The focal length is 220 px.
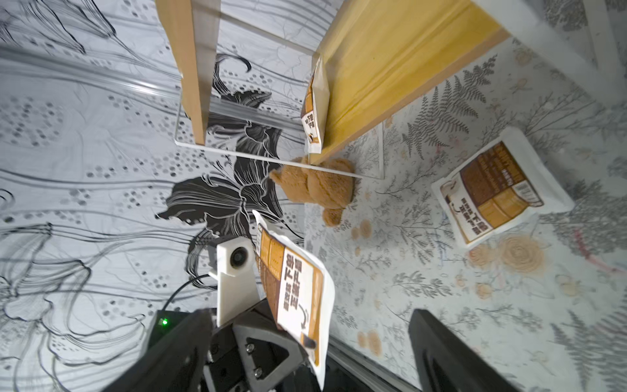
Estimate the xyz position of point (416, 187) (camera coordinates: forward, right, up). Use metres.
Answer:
(0.365, 0.176, 0.013)

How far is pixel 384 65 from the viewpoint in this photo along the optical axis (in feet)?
0.715

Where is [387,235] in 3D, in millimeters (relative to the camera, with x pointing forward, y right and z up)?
(415, 145, -69)

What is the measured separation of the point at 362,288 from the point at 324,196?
0.200 meters

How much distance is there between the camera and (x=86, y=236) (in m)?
0.601

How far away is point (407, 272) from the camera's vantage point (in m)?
0.365

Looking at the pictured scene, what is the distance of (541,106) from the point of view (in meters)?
0.229

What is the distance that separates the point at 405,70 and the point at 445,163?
18.3 cm

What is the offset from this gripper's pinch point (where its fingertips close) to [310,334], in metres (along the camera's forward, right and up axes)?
(0.058, -0.001, -0.040)

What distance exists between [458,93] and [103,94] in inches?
37.82

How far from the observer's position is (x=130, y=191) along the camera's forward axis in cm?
66.6

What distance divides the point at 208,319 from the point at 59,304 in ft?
2.531

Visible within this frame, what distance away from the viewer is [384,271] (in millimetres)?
412

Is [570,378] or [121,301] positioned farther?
[121,301]

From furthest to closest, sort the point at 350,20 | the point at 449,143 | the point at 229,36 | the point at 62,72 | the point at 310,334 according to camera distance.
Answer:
the point at 62,72
the point at 229,36
the point at 449,143
the point at 350,20
the point at 310,334

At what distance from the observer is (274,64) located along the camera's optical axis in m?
0.682

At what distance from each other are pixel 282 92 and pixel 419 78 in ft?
2.278

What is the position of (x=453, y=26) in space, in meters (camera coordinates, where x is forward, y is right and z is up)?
(0.154, 0.101, 0.111)

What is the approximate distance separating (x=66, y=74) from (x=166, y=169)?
0.373m

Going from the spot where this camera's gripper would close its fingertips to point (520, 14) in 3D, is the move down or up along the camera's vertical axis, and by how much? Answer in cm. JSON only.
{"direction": "up", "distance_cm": 13.8}

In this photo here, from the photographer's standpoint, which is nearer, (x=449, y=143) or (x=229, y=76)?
(x=449, y=143)

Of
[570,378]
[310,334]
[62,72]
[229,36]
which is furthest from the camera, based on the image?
[62,72]

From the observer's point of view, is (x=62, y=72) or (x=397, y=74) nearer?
(x=397, y=74)

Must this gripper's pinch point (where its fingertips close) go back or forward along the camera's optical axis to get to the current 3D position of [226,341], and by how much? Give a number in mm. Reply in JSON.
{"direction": "forward", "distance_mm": 115}

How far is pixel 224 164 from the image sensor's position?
80.2 centimetres

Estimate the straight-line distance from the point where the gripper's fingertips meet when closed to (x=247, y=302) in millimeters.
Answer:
181

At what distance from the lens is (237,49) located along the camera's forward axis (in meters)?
0.634
